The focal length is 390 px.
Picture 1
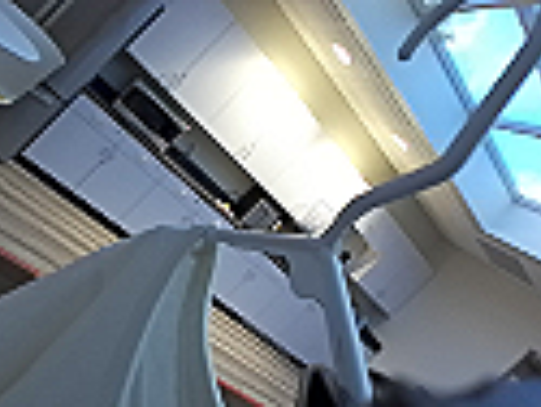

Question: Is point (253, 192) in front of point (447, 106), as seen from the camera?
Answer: no

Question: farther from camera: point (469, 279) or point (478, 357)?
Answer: point (469, 279)

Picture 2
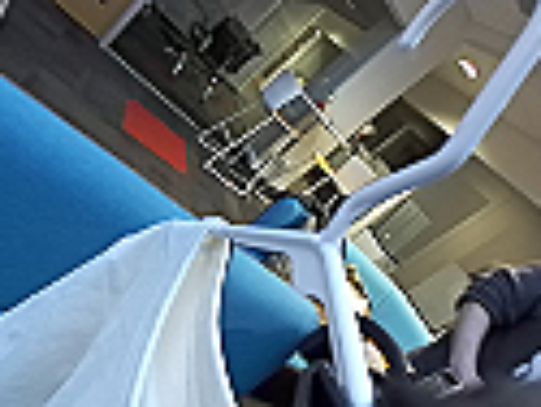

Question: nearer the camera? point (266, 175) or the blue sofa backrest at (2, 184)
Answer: the blue sofa backrest at (2, 184)

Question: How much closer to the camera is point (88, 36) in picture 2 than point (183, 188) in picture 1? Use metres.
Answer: 1.69 m

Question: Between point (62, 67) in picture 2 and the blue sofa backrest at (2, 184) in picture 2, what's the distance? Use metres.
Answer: 2.39 m

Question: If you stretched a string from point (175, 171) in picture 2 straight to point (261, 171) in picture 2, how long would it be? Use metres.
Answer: 1.25 m

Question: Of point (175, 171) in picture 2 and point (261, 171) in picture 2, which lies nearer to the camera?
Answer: point (175, 171) in picture 2

